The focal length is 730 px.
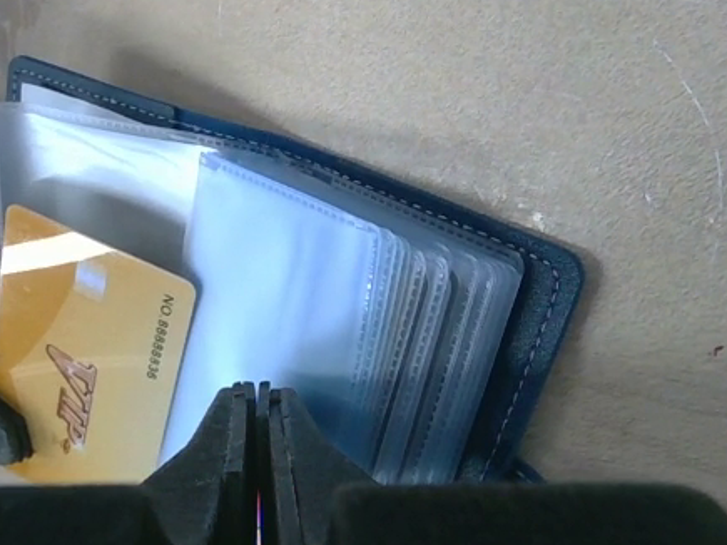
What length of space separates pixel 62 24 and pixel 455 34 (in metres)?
0.137

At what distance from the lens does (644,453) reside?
5.31 inches

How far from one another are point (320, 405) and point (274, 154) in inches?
2.26

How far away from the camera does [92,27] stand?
0.207m

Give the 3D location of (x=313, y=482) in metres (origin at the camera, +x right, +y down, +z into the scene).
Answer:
(-0.006, 0.025, 0.089)

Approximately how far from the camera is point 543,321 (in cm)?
13.7

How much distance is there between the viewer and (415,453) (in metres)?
0.144

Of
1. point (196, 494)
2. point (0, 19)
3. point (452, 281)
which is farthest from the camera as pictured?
point (0, 19)

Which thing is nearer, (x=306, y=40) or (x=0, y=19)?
(x=306, y=40)

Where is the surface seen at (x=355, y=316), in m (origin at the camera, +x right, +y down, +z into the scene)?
(-0.002, 0.008, 0.141)

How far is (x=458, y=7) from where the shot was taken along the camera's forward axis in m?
0.142

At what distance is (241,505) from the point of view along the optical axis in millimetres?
81

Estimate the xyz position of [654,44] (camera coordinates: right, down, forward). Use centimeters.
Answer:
(4.7, -3.8, 12.4)

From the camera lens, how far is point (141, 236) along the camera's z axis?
0.165m

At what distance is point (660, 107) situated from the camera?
125 mm

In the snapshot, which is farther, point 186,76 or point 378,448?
point 186,76

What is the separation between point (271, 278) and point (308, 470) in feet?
0.207

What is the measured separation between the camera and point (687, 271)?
0.415ft

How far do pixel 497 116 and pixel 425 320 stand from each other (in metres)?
0.041

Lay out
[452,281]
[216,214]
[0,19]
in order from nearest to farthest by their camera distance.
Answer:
1. [452,281]
2. [216,214]
3. [0,19]

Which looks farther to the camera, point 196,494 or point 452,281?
point 452,281

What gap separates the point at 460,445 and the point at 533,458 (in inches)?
0.58

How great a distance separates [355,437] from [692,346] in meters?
0.062
